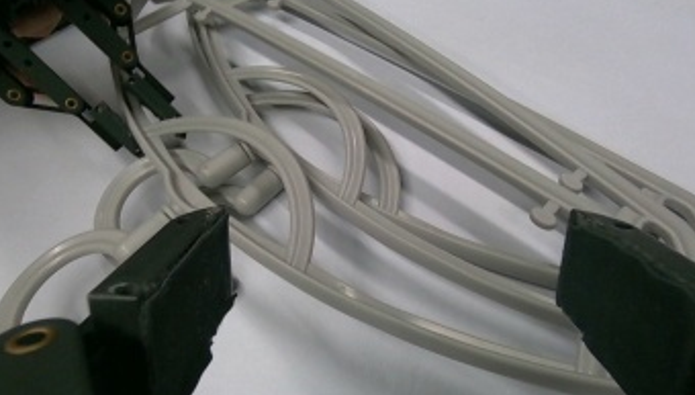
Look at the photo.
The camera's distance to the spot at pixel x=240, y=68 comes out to 26.3 cm.
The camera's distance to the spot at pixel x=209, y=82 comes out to 28.3 cm.
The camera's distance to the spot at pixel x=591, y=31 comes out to 26.6 cm.
